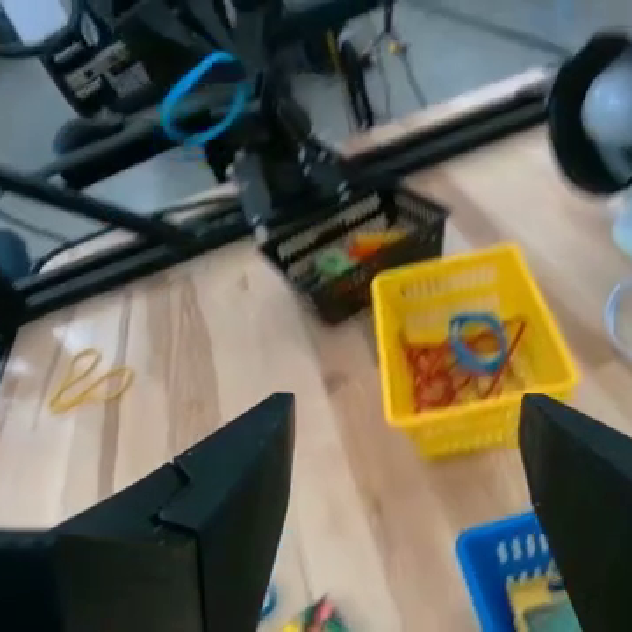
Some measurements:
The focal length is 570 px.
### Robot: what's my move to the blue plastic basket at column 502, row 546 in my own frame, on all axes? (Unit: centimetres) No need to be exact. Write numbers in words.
six centimetres to the right, fourteen centimetres down and twelve centimetres forward

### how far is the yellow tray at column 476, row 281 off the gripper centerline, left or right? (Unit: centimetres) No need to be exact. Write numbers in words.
nine centimetres to the right

